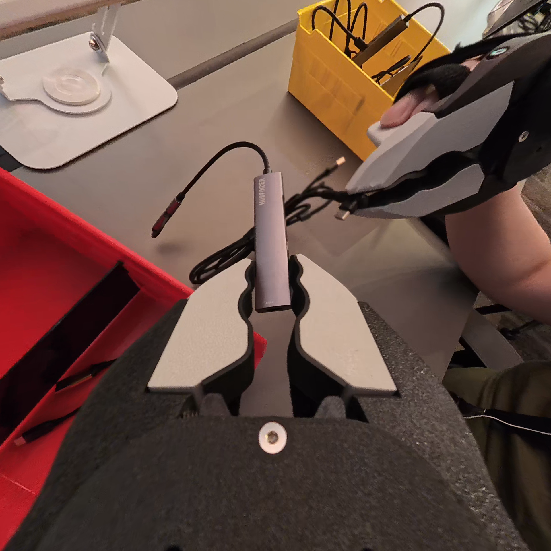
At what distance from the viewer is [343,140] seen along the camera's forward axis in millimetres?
408

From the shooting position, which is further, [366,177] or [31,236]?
[31,236]

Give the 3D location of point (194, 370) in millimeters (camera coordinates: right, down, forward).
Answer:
(-24, 27, 67)

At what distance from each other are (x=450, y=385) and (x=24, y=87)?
0.753 meters

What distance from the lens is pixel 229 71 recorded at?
39.6 centimetres

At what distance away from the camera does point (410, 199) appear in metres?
0.151

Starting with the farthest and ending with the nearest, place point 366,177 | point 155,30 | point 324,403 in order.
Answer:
1. point 155,30
2. point 366,177
3. point 324,403

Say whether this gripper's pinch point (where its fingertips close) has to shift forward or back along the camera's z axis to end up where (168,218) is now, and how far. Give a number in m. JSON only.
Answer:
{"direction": "forward", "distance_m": 0.120}

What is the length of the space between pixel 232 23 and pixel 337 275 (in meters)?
0.510

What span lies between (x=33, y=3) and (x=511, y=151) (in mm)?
353

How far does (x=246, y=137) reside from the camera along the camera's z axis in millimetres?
365

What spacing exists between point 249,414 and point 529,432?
13.50 inches

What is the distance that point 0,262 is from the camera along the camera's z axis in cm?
23.6

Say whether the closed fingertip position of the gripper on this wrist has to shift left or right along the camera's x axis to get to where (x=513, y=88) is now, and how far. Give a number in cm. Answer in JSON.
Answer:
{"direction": "right", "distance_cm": 12.5}

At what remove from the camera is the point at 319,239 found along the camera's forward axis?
0.343 m

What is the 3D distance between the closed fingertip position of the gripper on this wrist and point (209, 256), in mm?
159

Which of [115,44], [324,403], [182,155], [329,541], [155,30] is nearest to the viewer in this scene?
[329,541]

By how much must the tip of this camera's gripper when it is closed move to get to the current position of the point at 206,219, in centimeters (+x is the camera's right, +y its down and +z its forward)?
(-9.1, -6.6, 16.4)

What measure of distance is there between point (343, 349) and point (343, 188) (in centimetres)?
36.3

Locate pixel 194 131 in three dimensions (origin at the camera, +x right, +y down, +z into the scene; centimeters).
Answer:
(-12.0, -21.4, 34.3)

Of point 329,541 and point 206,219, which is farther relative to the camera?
point 206,219

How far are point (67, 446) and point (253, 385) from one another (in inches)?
9.12

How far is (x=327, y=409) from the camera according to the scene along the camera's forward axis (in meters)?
0.058

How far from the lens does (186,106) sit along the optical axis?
1.157 ft

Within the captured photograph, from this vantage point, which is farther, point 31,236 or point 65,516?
point 31,236

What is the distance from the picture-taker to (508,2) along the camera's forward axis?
0.555 metres

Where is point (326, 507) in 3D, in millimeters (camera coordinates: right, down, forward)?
(9, 40, 40)
